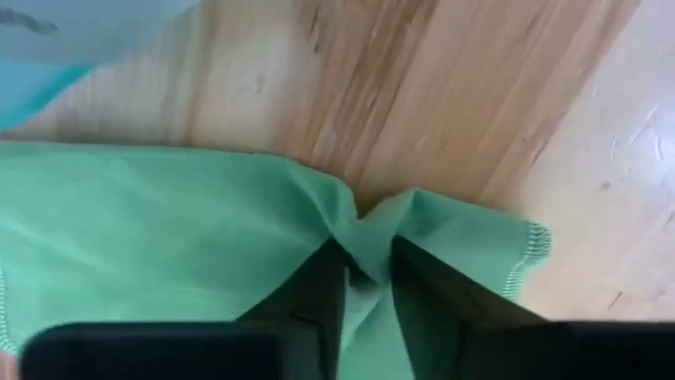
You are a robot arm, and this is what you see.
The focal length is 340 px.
Question: How far is the wooden table located at (443, 95) from where the picture was taken?
Answer: roughly 81 millimeters

Question: Checking: how far is the wooden table located at (443, 95) from the green cloth located at (158, 232)?
Answer: roughly 87 millimeters

Question: is pixel (204, 45) closer than 200 millimeters to the camera
Reply YES or NO.
Answer: YES

Question: What's the distance to the green cloth located at (158, 232) from the camera position?
Answer: roughly 99 millimeters

